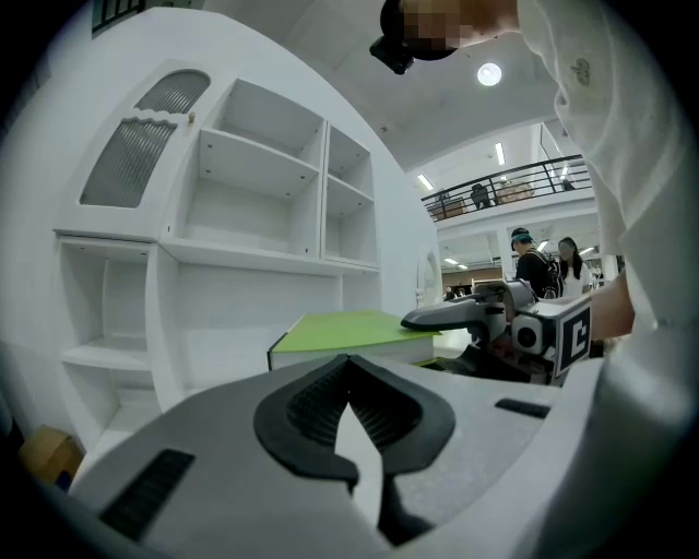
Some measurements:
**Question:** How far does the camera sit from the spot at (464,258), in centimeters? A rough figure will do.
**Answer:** Around 478 centimeters

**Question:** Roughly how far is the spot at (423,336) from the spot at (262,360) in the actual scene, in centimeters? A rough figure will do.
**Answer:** Around 63 centimeters

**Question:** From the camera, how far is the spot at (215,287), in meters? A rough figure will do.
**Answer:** Around 0.48 meters

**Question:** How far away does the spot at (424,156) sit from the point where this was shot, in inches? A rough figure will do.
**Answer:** Around 141 inches

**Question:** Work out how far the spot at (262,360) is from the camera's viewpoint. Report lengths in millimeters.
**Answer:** Around 550 millimeters

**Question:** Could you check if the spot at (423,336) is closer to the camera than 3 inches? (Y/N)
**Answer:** N

